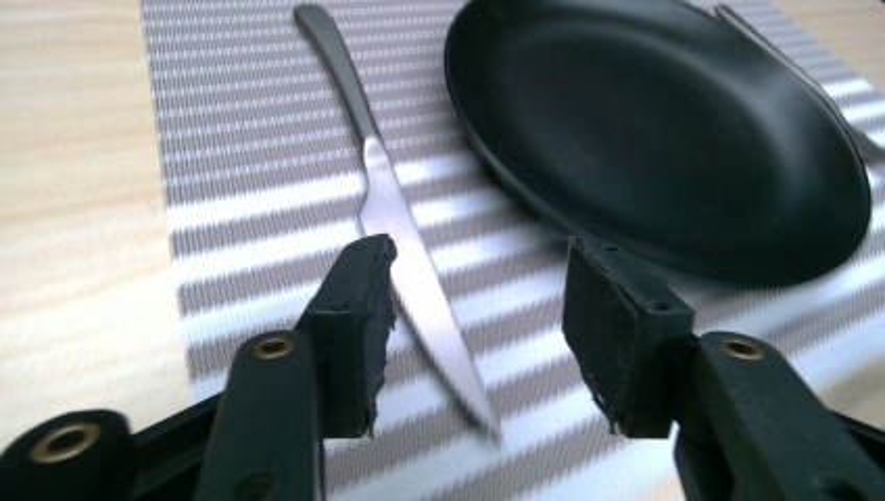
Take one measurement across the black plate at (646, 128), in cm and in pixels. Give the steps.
Actual span ≈ 20.3 cm
Edges: (444, 52), (868, 206)
Span in the image = √((868 - 444)² + (206 - 52)²) = 451 px
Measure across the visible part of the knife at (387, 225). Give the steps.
Actual span ≈ 1.9 cm
Edges: (369, 233), (412, 216)
Span in the image = √((412 - 369)² + (233 - 216)²) = 46 px
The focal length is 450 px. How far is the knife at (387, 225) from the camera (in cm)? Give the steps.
Depth = focal length · actual span / span in the image = 450 · 1.9 / 46 = 18.6 cm
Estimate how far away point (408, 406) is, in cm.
14.7
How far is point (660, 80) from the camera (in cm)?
25.7
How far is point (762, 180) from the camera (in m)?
0.227
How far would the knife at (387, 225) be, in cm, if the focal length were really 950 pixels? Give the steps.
Depth = focal length · actual span / span in the image = 950 · 1.9 / 46 = 39.2 cm
